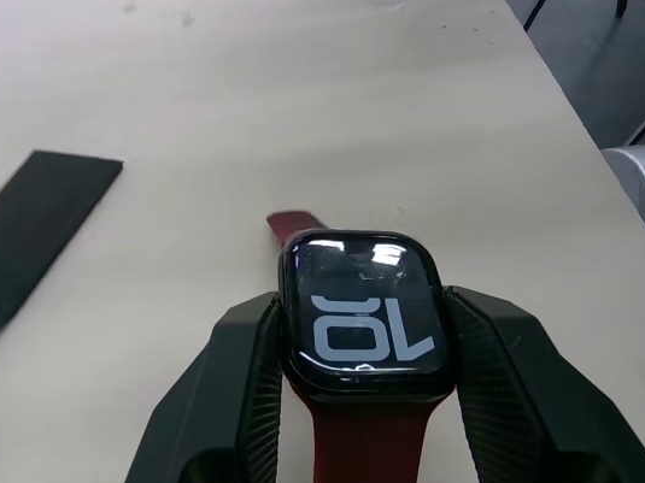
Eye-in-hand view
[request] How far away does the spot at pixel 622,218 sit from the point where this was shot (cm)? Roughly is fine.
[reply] 19 centimetres.
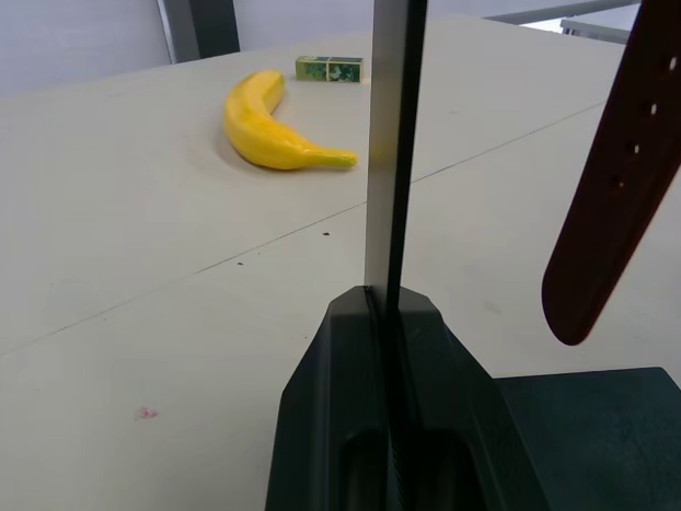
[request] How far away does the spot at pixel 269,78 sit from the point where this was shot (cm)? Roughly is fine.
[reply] 40 centimetres.
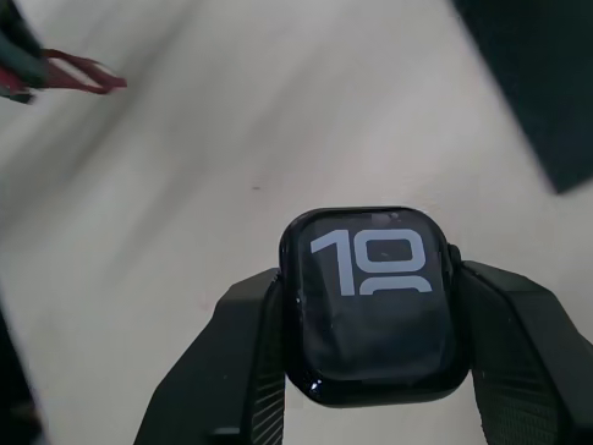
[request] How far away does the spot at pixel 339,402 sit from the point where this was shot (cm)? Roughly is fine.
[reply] 8 centimetres.
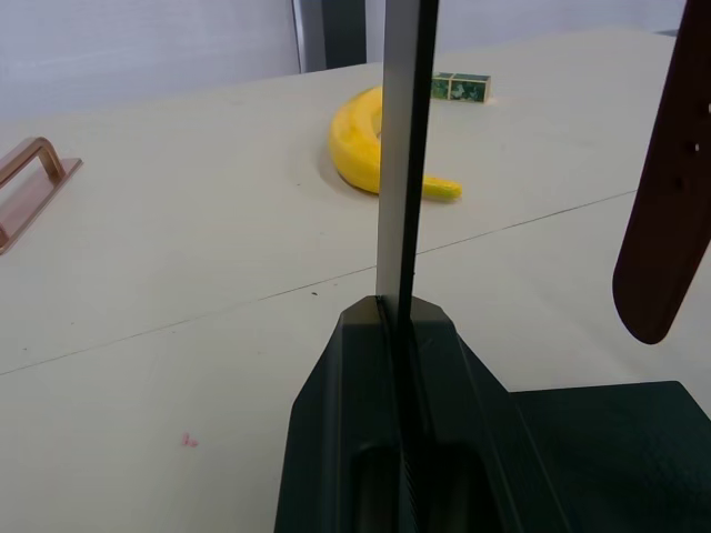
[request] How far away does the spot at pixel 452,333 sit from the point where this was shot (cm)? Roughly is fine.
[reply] 7 centimetres.
